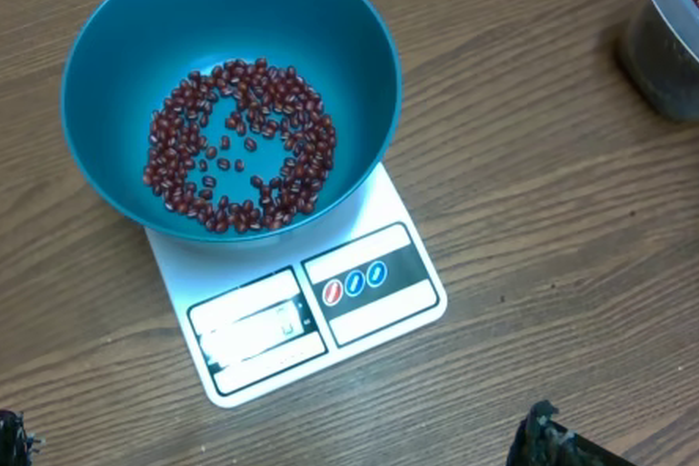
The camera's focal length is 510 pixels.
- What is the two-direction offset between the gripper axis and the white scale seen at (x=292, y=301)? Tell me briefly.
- Shift 0.3 in right and 3.2 in down.
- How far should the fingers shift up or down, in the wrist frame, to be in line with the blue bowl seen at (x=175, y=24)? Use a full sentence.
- The gripper-frame vertical offset from the gripper line to the blue bowl comes out to 2.6 in up.
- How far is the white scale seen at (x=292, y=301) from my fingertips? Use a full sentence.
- From the end effector fingertips to the white scale it is 8.1 in.
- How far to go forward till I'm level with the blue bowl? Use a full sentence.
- Measured along the approach axis, the fingertips are short of the blue bowl by 10.1 in.
